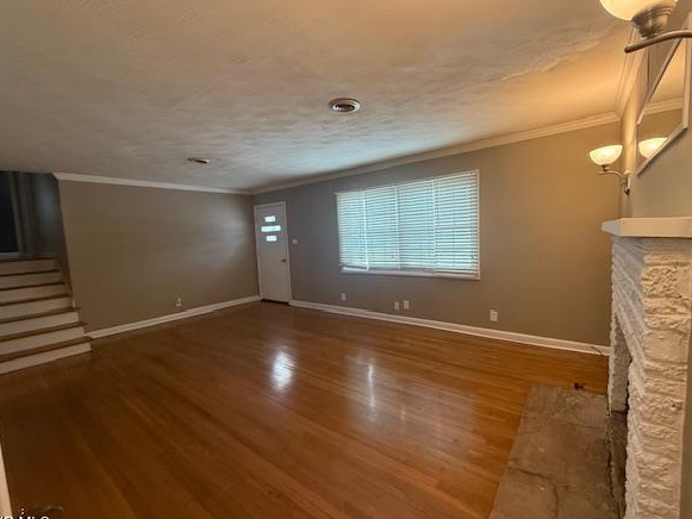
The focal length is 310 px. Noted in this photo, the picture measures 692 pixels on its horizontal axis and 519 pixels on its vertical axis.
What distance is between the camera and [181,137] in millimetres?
3114

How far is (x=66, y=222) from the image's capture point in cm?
449

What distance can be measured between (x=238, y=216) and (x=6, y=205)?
154 inches

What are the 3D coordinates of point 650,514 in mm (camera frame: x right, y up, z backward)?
(1077, -901, -1045)

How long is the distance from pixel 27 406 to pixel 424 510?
11.4ft

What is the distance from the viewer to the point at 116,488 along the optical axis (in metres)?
1.83

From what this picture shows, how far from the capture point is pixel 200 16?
146cm

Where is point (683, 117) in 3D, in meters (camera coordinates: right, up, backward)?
(1.16, 0.49, -1.03)

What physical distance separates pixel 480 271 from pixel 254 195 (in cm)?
490

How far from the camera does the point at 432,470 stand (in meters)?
1.79

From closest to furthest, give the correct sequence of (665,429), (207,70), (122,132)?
(665,429) < (207,70) < (122,132)

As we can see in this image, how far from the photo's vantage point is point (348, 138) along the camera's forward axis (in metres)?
3.33

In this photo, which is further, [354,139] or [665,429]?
[354,139]

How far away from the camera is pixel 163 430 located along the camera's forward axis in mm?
2366

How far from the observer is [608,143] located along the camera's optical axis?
2.91 meters

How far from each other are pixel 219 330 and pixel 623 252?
4.82 m

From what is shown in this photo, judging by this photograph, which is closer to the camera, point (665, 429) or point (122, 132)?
point (665, 429)

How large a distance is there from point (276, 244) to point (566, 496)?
227 inches

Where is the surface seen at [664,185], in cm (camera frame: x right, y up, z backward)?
(136, 32, -128)

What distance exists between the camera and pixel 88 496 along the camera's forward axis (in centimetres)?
180

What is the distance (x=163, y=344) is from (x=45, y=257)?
2.57 m

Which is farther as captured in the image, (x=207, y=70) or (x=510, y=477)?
(x=207, y=70)

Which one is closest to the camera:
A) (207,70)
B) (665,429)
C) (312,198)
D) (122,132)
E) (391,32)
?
(665,429)
